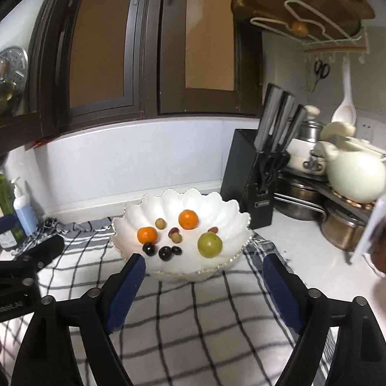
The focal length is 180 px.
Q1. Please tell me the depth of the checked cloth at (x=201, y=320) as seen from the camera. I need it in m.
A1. 0.227

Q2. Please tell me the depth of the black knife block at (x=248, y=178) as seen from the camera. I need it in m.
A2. 0.378

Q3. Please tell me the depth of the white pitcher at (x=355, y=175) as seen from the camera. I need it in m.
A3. 0.255

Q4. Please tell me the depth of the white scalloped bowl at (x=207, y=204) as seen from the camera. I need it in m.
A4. 0.462

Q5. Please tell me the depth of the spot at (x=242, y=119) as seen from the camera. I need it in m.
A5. 0.534

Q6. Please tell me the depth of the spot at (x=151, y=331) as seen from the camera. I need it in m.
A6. 0.208

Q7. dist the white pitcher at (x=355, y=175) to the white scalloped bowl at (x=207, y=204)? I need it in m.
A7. 0.357

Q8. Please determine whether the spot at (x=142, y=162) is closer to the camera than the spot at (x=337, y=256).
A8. no

